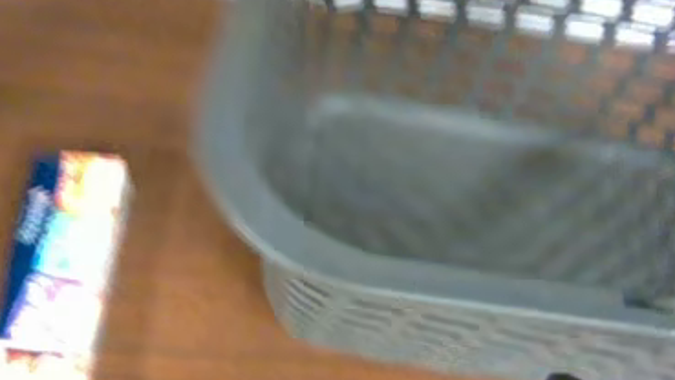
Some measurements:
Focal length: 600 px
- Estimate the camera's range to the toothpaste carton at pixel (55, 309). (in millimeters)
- 385 mm
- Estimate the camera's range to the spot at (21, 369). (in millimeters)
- 362 mm
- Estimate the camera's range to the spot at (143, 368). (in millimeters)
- 433 mm
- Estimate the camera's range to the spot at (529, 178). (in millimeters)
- 543 mm
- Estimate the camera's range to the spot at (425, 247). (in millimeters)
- 492 mm
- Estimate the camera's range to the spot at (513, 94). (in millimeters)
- 530 mm
